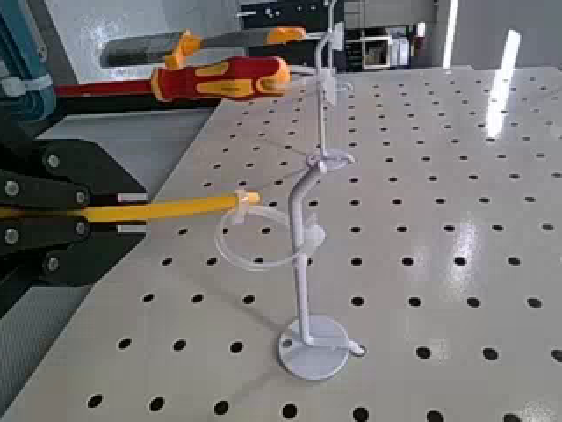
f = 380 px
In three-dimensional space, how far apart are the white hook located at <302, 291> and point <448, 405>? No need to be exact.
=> roughly 7 cm
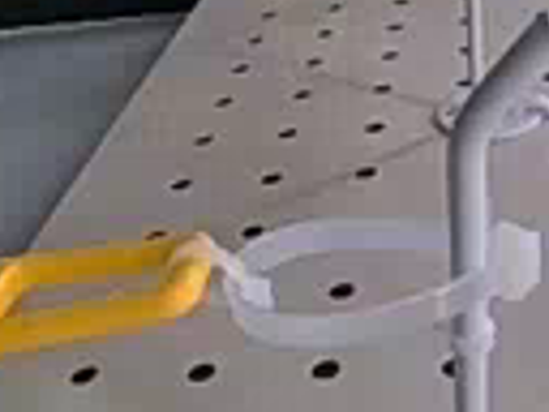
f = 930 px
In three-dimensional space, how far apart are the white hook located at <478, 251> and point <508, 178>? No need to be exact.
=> roughly 16 cm
